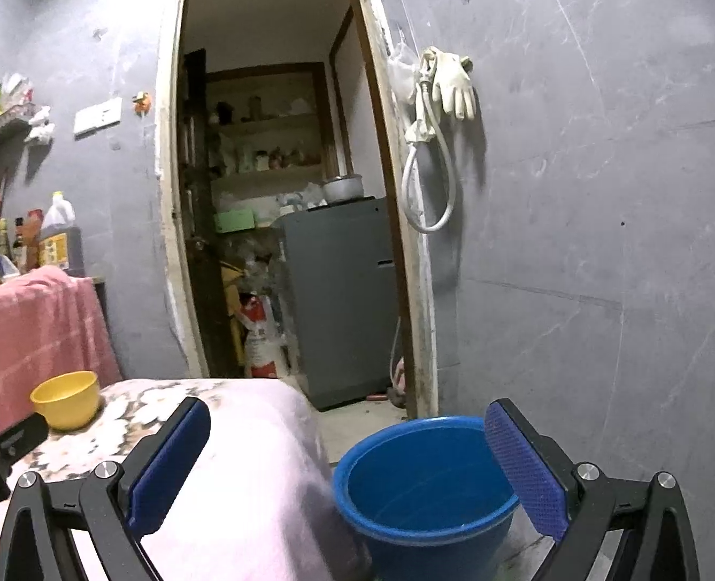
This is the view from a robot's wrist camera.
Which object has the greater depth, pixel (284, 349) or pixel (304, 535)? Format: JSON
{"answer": "pixel (284, 349)"}

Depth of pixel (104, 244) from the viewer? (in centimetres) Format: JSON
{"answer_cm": 72.7}

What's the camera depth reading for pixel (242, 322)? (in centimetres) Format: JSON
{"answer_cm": 175.2}

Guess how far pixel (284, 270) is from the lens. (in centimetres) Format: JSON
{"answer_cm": 135.8}

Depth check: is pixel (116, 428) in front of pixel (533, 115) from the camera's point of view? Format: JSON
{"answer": true}

